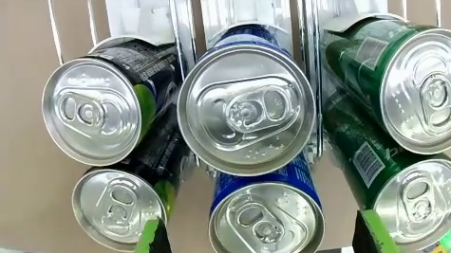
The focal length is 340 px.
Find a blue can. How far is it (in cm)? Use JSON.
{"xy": [266, 229], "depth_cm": 14.5}
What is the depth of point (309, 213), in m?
0.142
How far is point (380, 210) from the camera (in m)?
0.138
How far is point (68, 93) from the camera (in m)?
0.144
